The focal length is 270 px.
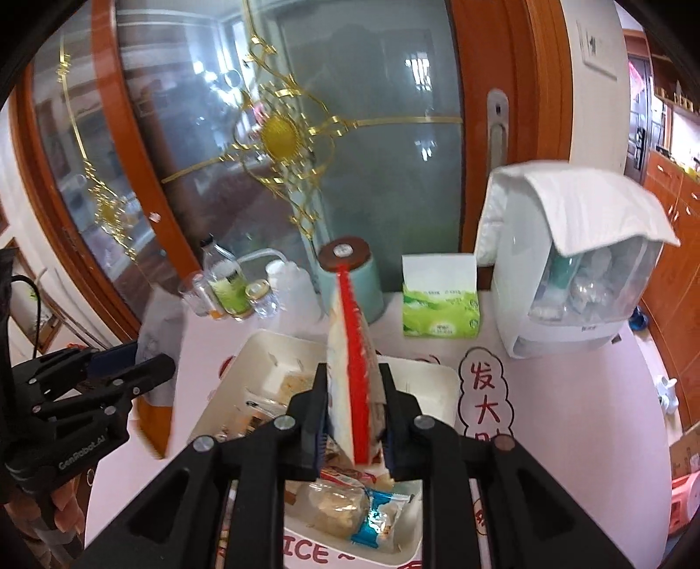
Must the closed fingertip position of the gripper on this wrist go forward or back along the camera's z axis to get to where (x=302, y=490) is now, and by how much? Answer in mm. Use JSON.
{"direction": "forward", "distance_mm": 146}

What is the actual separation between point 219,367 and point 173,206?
0.37 metres

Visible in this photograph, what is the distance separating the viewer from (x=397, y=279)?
0.56 metres

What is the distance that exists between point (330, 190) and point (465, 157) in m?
0.24

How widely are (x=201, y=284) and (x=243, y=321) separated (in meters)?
0.12

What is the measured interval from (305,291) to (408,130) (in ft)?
1.06

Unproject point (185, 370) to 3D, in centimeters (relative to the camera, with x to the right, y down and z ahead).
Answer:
(-34.8, 14.6, 47.1)

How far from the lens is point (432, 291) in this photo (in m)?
0.42

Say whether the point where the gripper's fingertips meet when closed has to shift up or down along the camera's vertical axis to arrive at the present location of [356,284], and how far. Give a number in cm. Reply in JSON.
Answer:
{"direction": "up", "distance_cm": 6.3}

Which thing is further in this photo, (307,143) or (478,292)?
(478,292)

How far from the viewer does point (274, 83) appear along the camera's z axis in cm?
29.8

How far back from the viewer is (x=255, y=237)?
520 mm

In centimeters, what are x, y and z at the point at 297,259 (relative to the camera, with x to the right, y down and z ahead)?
(-11.2, -8.8, 54.9)

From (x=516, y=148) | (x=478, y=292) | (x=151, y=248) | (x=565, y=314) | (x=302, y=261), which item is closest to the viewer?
(x=565, y=314)

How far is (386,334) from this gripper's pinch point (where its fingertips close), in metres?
0.34

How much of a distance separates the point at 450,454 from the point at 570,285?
37.7cm

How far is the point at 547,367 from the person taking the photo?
0.35 meters

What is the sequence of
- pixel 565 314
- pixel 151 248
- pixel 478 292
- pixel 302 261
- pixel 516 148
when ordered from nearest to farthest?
pixel 565 314 → pixel 516 148 → pixel 478 292 → pixel 302 261 → pixel 151 248

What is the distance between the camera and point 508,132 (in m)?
0.30

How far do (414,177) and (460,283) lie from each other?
19.0cm

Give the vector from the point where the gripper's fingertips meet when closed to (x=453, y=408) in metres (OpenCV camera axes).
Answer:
(0.115, 0.085, 0.143)

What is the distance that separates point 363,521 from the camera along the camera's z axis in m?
0.22

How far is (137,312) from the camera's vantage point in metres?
0.88

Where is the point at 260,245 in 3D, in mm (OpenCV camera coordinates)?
(-190, -118, 534)

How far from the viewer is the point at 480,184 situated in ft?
1.22

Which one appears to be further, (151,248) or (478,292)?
(151,248)
